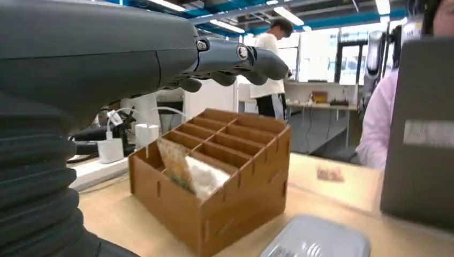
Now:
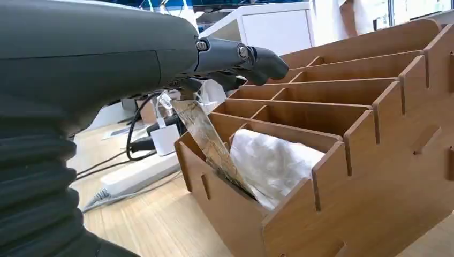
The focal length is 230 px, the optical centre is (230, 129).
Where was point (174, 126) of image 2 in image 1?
[120, 139]
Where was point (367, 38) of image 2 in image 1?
[259, 118]
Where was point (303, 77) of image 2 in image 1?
[225, 130]
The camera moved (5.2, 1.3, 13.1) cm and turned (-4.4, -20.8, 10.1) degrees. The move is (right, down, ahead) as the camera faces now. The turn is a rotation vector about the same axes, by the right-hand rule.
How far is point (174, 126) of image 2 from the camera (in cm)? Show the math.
In image 1: (120, 139)
Lens distortion: small
Corrected for the turn = (120, 139) rotated by (4.4, 20.8, -10.1) degrees = (212, 131)
Disparity in x = 212 - 174 = 38 px
Pixels from centre = 212 - 230 = -18 px
Depth = (focal length * move right - pixels from centre * move ahead) / disparity = (230 * 5.2 - (-18) * 13.1) / 38 = (1196 - (-235.8)) / 38 = 1431.8 / 38 = 37.7 cm
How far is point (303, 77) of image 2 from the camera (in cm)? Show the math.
In image 1: (225, 130)
Lens distortion: small
Corrected for the turn = (225, 130) rotated by (4.4, 20.8, -10.1) degrees = (310, 105)
Disparity in y = 105 - 77 = 28 px
Pixels from centre = 105 - 129 = -24 px
Depth = (focal length * move down - pixels from centre * move ahead) / disparity = (230 * 1.3 - (-24) * 13.1) / 28 = (299 - (-314.4)) / 28 = 613.4 / 28 = 21.9 cm
